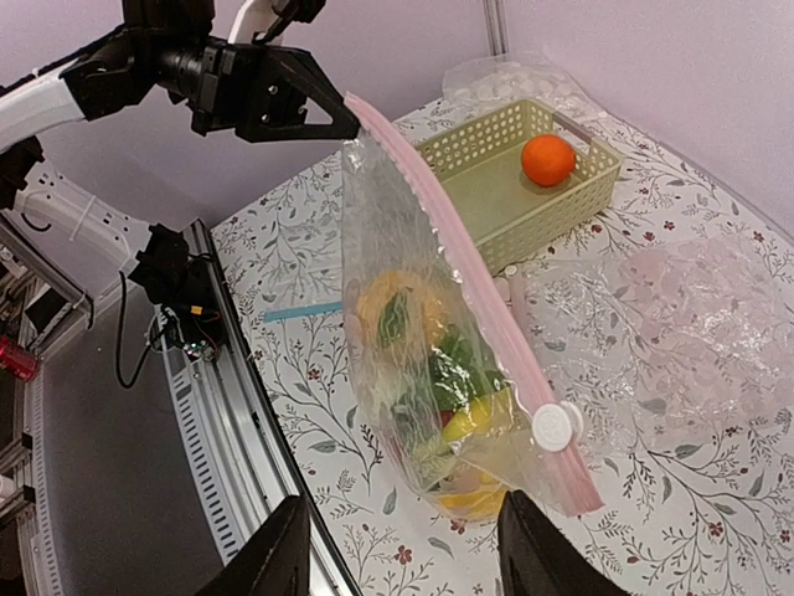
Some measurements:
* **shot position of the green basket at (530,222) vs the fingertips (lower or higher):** Higher.
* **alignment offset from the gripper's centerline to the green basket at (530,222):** 15.0 centimetres right, 3.4 centimetres down.
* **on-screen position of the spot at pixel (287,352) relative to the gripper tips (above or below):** Above.
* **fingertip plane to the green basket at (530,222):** 39.1 centimetres.
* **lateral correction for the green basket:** Right.
